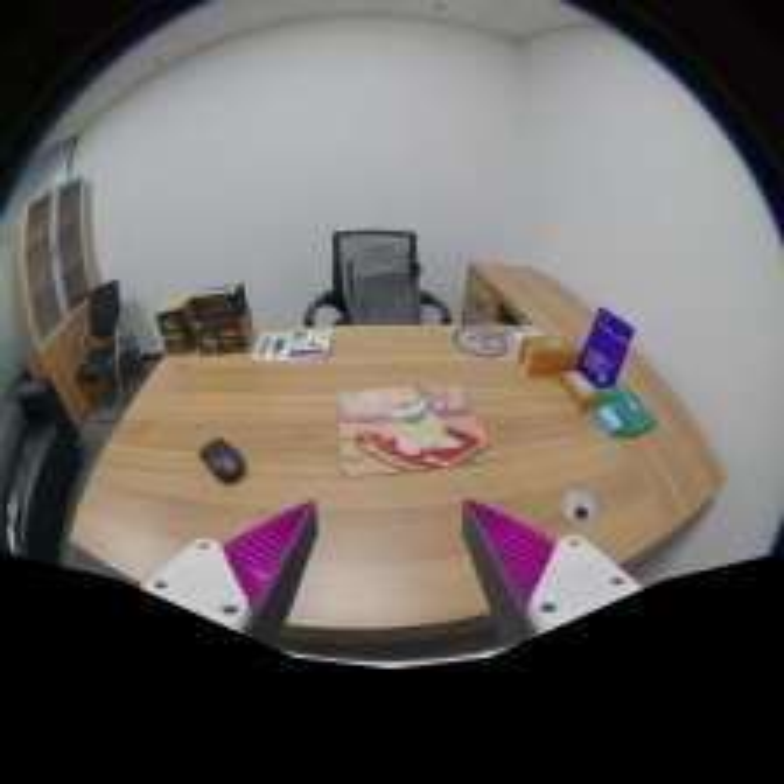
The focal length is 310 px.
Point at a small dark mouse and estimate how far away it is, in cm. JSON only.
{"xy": [222, 460], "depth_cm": 43.2}
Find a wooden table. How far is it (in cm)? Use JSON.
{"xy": [334, 526], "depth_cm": 39.7}
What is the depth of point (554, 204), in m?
1.29
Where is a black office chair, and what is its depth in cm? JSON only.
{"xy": [376, 278], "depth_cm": 132.1}
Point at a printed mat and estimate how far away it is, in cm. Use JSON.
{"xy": [411, 432], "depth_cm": 54.3}
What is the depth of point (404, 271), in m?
1.34
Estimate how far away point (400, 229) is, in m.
1.65
